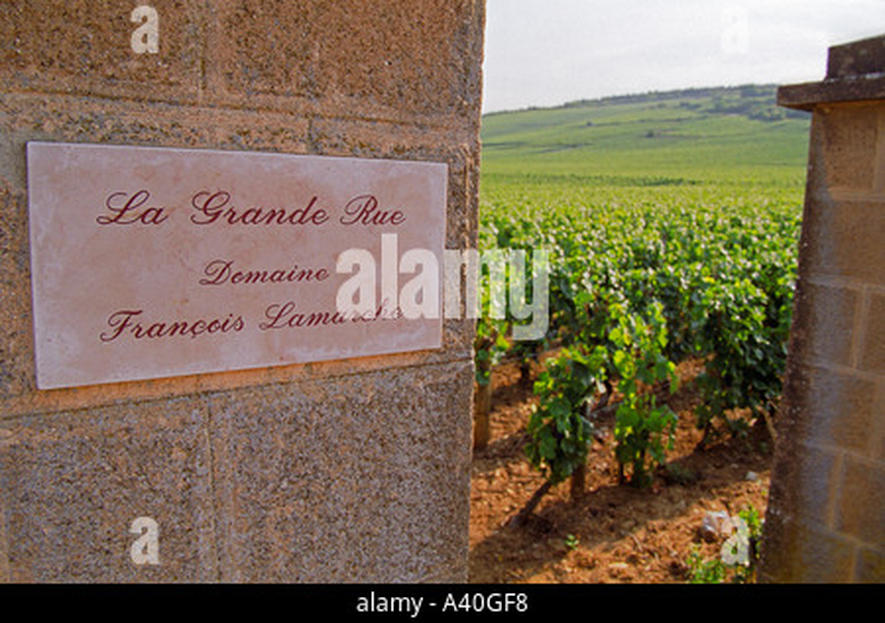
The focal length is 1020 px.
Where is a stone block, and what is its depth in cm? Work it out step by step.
Location: (347, 478)
Opposite edges: (219, 500), (469, 456)
Span in the image = sqrt((469 - 219)^2 + (500 - 456)^2) = 254 px
True span ≈ 32.7 cm
Depth = focal length * true span / span in the image = 1020 * 32.7 / 254 = 131.3 cm
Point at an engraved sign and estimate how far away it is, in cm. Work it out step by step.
Location: (229, 258)
Opposite edges: (32, 266), (441, 254)
Span in the image = sqrt((441 - 32)^2 + (266 - 254)^2) = 409 px
True span ≈ 48.9 cm
Depth = focal length * true span / span in the image = 1020 * 48.9 / 409 = 122.0 cm
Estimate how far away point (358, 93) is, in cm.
125.6
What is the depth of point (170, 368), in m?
1.21
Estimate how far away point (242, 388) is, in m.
1.25
